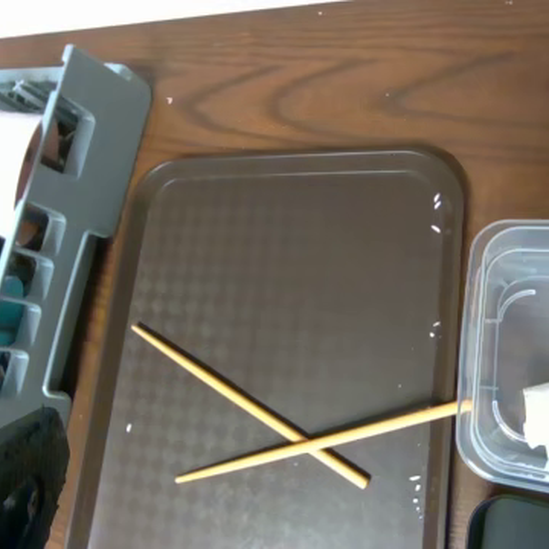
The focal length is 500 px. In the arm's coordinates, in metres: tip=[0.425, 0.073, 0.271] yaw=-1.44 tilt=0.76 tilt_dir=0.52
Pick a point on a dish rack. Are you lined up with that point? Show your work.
Dish rack: pixel (89, 93)
Where the gripper would land if lowered vertically: (437, 420)
Gap right in the image ≈ -0.270 m
Gap up in the image ≈ 0.268 m
Image right, in the arm's axes = (cos(yaw), sin(yaw)) = (cos(-1.44), sin(-1.44)) = (0.130, -0.991)
Image up, in the arm's axes = (-sin(yaw), cos(yaw)) = (0.991, 0.130)
Move = gap right × image right + gap up × image up = -0.270 × (0.130, -0.991) + 0.268 × (0.991, 0.130) = (0.230, 0.302) m
Goal = tip + move = (0.425, 0.073) + (0.230, 0.302) = (0.655, 0.375) m
Length of the move = √(0.230² + 0.302²) = 0.380 m
Lined up (within 0.02 m)? 0.380 ≥ 0.02, so no
